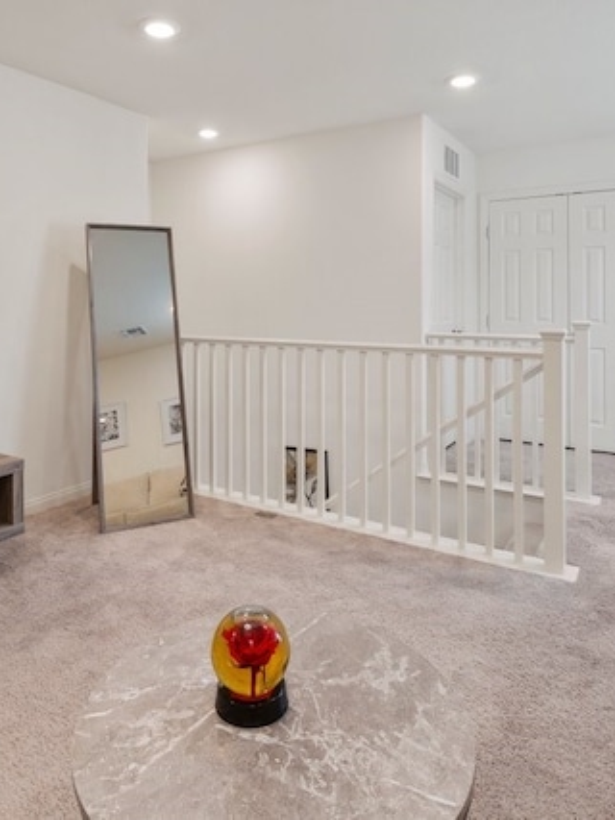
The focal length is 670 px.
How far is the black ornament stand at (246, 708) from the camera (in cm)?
115.2
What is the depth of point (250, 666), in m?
1.15
